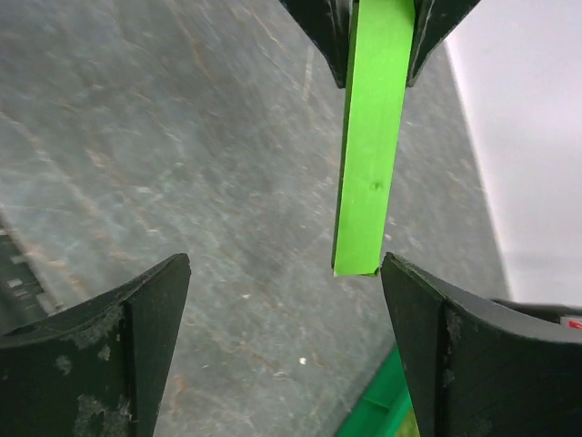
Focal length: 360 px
Operator: With x increasing rightward, is the step dx from the long green strip at <383, 23> to the image centre positive?
Robot: No
Operator: Moving the green crate at <383, 413> the least distance sideways to touch a side border, which border, right or left, would it touch?
Robot: Right
